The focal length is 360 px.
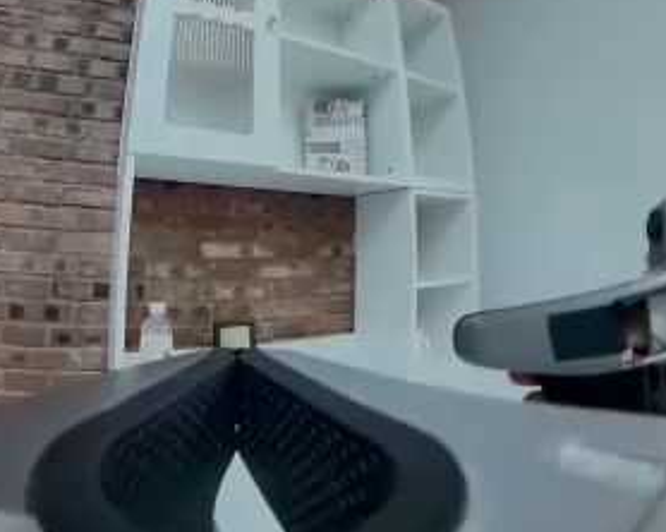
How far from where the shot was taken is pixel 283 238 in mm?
1075

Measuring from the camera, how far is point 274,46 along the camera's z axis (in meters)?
0.664

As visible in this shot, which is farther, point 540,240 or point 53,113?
point 540,240

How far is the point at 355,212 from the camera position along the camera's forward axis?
1132 mm

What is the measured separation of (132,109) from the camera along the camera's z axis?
0.513 meters

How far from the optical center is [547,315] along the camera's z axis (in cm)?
15.9

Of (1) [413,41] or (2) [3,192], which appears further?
(1) [413,41]

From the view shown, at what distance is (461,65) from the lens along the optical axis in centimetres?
138.7

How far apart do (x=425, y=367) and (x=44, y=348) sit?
100.8cm

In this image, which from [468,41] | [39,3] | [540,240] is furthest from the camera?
[468,41]

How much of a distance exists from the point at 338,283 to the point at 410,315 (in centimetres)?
29.4

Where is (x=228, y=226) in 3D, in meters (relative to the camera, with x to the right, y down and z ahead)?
(-0.283, -0.102, 0.966)

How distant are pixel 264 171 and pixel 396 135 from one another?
0.431 meters

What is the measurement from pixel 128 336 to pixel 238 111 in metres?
0.625

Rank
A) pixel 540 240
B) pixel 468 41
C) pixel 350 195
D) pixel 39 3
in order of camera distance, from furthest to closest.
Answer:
pixel 468 41 → pixel 540 240 → pixel 350 195 → pixel 39 3

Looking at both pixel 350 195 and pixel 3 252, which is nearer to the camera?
pixel 3 252

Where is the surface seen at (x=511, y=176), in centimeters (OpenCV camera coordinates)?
(65.8, -29.2, 129.3)

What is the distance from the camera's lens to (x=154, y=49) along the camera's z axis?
516mm

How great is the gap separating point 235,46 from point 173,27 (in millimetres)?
137

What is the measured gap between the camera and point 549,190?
119.2 cm

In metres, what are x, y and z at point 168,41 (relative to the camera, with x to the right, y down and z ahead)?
(-0.291, -0.411, 0.529)

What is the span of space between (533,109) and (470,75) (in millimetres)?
315

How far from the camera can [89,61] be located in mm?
679
